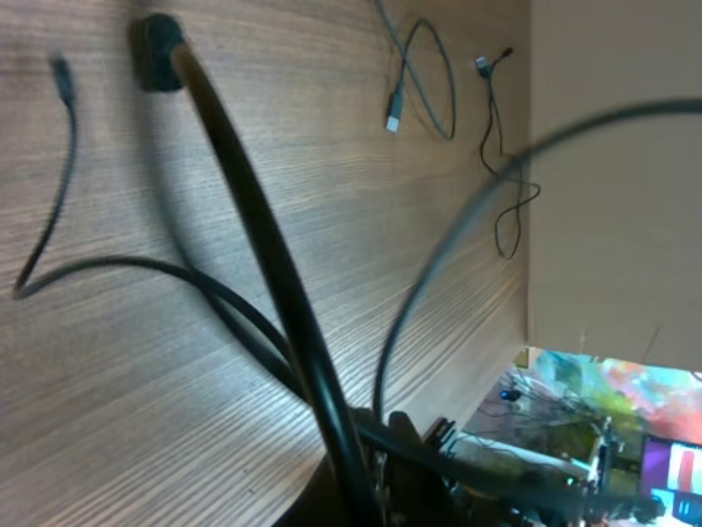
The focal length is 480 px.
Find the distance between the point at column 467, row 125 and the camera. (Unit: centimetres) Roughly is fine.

That's 62 cm.

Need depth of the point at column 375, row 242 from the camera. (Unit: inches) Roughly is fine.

The point at column 375, row 242 sits about 19 in away.

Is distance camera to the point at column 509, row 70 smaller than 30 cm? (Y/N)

N

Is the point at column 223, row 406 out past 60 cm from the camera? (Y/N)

N

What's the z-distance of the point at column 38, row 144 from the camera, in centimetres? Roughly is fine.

It's roughly 24 cm from the lens.

